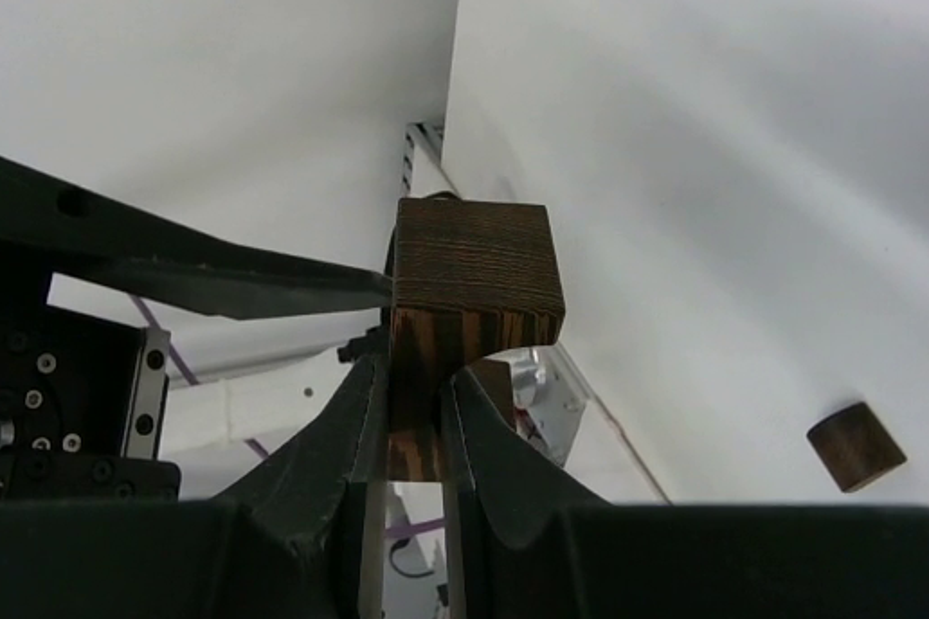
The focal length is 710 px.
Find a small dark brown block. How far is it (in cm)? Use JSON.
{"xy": [850, 441], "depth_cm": 31.0}
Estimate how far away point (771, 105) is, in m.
0.340
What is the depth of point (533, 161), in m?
0.578
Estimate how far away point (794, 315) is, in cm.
34.6
